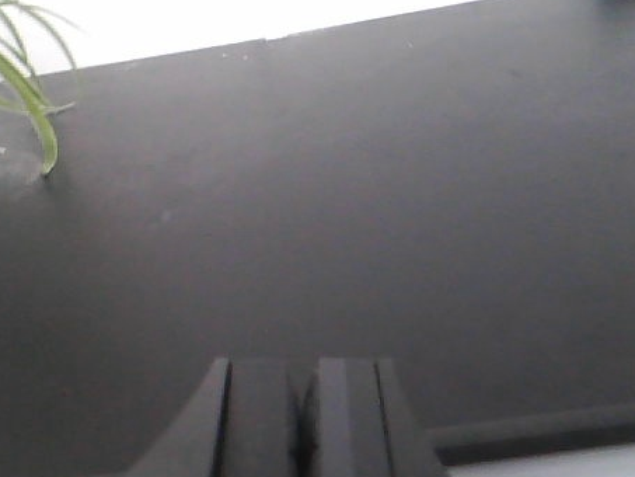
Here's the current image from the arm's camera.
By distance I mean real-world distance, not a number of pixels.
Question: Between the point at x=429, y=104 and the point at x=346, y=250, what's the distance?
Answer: ~24.7 cm.

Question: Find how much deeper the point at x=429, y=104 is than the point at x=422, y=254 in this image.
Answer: ~21.3 cm.

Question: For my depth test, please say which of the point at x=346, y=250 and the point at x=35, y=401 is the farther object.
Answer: The point at x=346, y=250.

